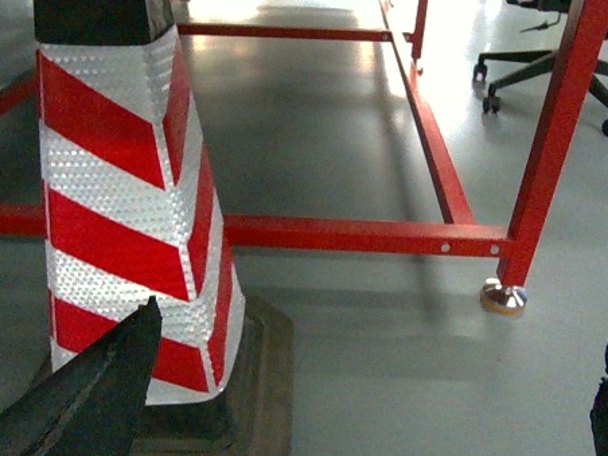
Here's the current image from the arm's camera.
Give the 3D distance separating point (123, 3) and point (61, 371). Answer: 0.431 meters
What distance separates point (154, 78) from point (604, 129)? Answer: 1.489 meters
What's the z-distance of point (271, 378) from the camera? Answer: 0.766 meters
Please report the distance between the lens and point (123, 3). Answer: 0.447 meters
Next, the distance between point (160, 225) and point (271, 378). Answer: 0.329 meters
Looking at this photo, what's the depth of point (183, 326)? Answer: 0.593 meters
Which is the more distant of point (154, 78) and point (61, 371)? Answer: point (154, 78)
